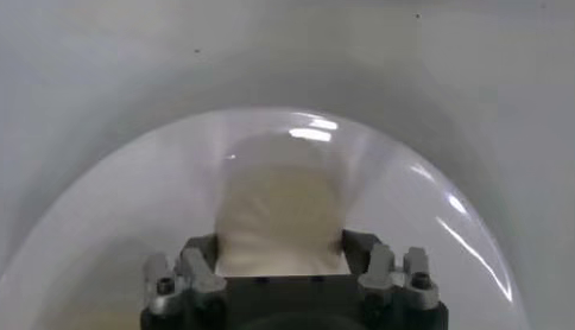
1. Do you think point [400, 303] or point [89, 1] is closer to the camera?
Point [400, 303].
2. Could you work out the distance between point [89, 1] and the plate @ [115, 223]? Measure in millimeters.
112 millimetres.
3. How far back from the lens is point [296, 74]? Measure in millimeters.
189 millimetres.
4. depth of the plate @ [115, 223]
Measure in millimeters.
179 millimetres.
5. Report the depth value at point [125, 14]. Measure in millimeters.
192 millimetres.
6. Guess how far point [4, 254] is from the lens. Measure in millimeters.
175 millimetres.
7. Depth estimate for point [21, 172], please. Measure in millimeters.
181 millimetres.
